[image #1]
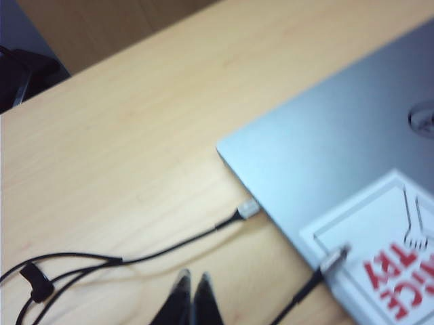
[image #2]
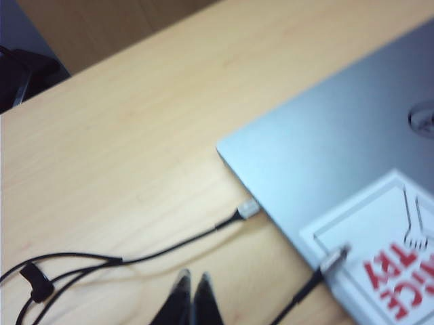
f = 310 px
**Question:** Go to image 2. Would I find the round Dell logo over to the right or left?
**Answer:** Right

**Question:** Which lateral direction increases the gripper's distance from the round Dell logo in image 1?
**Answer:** Left

